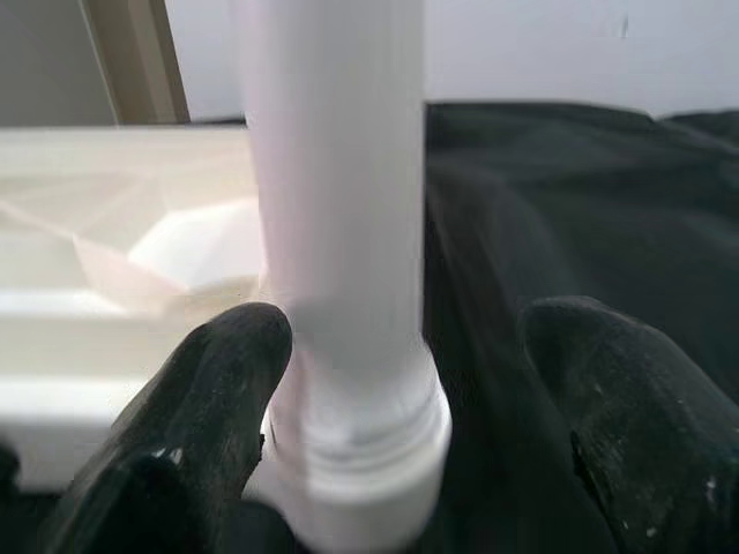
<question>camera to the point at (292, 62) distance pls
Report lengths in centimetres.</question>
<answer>Approximately 8.2 centimetres.</answer>
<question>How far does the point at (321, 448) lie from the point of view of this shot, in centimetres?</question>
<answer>I'd say 11.0 centimetres.</answer>
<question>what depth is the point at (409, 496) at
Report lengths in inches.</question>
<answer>4.4 inches.</answer>
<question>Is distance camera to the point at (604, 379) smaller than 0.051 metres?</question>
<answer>No</answer>
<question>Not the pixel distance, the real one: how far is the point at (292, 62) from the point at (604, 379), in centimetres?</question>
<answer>7.4 centimetres</answer>
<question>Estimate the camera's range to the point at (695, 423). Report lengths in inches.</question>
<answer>The depth is 2.3 inches.</answer>
